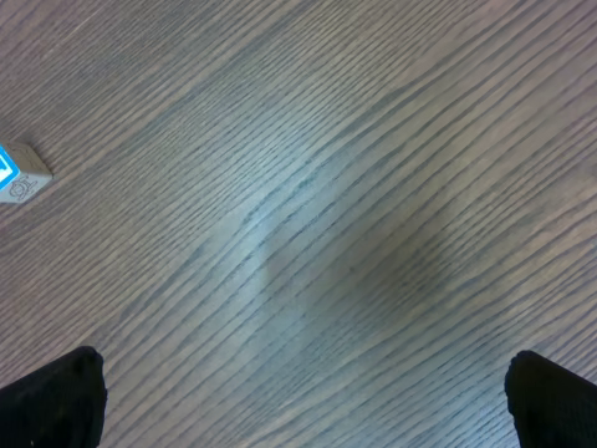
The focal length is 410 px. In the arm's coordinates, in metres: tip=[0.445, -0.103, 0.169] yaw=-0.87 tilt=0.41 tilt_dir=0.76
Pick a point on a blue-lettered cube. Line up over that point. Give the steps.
Blue-lettered cube: at (4, 169)
Spot straight below the gripper: (323, 270)
Gap right in the picture ≈ -0.198 m
Gap up in the picture ≈ 0.063 m
Picture right, in the arm's axes = (cos(yaw), sin(yaw)) = (cos(-0.87), sin(-0.87)) = (0.645, -0.764)
Picture up, in the arm's axes = (-sin(yaw), cos(yaw)) = (0.764, 0.645)
Move = gap right × picture right + gap up × picture up = -0.198 × (0.645, -0.764) + 0.063 × (0.764, 0.645) = (-0.080, 0.192) m
Target = tip + move = (0.445, -0.103) + (-0.080, 0.192) = (0.365, 0.089) m
Distance to move = √((-0.080)² + 0.192²) = 0.208 m
Lined up before the move (within 0.02 m)? 0.208 ≥ 0.02, so no
